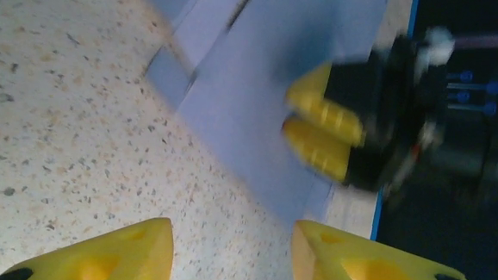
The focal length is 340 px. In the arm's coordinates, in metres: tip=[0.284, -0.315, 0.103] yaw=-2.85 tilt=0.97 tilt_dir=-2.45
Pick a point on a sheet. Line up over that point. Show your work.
Sheet: at (296, 21)
Where the gripper would land: (70, 174)
Gap right in the picture ≈ 0.200 m
Gap up in the picture ≈ 0.084 m
Picture right, in the arm's axes = (cos(yaw), sin(yaw)) = (cos(-2.85), sin(-2.85)) = (-0.958, -0.287)
Picture up, in the arm's axes = (-sin(yaw), cos(yaw)) = (0.287, -0.958)
Move = gap right · picture right + gap up · picture up = 0.200 · (-0.958, -0.287) + 0.084 · (0.287, -0.958) = (-0.167, -0.138) m
Goal = tip + move = (0.284, -0.315) + (-0.167, -0.138) = (0.117, -0.453) m
Length of the move = √((-0.167)² + (-0.138)²) = 0.217 m
Lined up before the move (within 0.02 m)? 0.217 ≥ 0.02, so no
